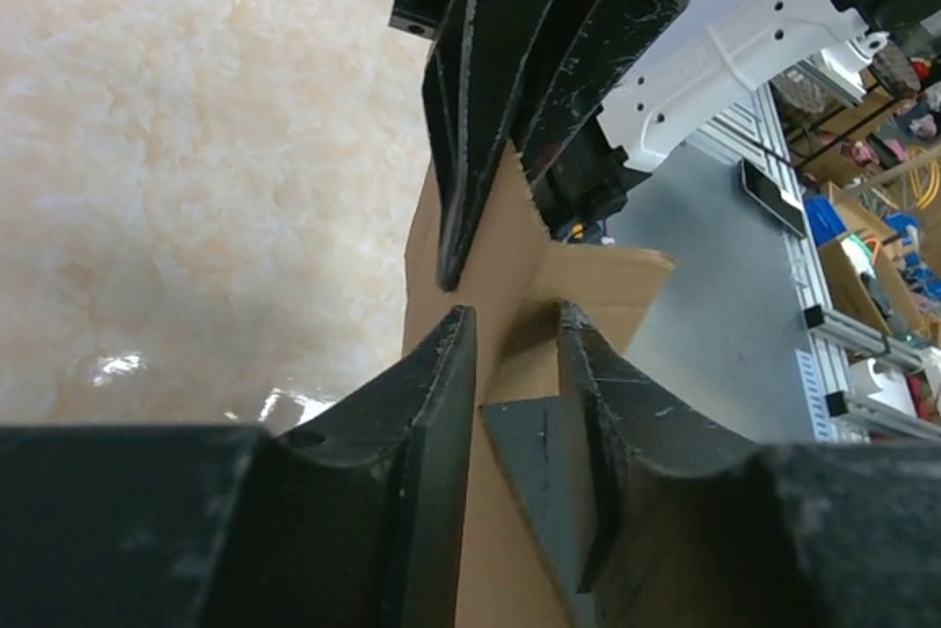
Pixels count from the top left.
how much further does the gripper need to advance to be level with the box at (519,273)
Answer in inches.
0.5 inches
